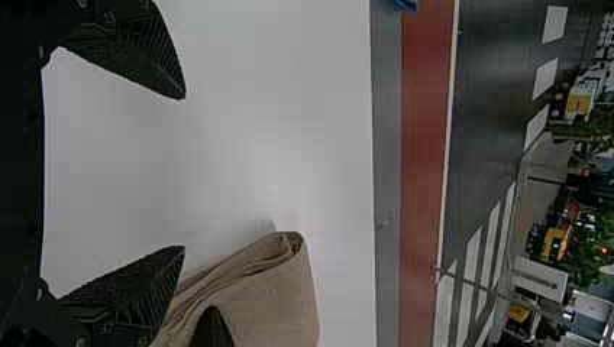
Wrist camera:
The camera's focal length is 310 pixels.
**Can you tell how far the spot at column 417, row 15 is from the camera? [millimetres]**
2110 millimetres

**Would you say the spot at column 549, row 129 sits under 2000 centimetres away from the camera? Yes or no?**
yes

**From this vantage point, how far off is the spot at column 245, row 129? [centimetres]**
34.6 centimetres

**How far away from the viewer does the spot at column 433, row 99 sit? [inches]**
100.8 inches

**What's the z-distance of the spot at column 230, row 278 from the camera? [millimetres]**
367 millimetres

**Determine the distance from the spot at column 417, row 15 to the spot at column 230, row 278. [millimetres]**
2271 millimetres

